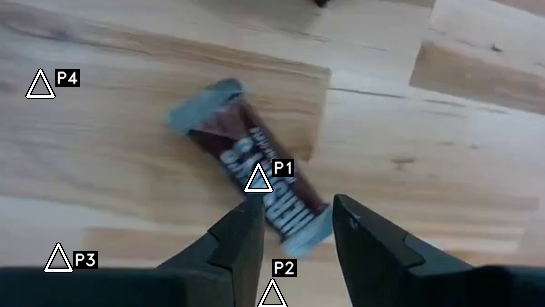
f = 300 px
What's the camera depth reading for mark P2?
7 in
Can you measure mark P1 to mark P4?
4 in
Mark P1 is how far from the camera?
5 in
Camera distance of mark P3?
5 in
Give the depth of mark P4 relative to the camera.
5 in
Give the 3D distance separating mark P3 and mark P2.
4 in
